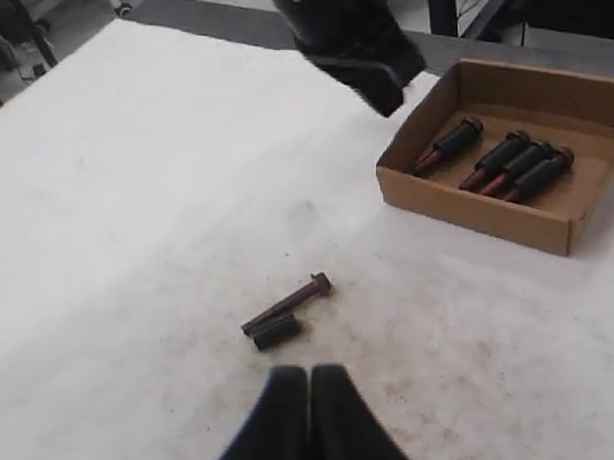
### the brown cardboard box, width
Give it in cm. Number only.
16.2

